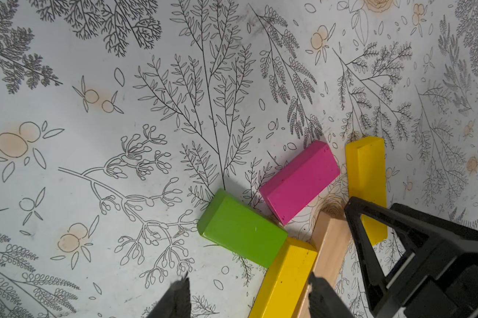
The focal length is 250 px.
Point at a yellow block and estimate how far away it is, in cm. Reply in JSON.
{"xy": [289, 270], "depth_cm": 19.5}
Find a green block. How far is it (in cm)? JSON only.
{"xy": [230, 224], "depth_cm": 16.6}
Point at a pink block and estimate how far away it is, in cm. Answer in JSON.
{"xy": [308, 174], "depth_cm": 18.5}
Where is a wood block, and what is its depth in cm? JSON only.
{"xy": [330, 240], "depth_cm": 20.7}
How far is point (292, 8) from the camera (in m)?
0.172
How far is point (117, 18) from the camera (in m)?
0.134
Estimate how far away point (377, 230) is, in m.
0.224
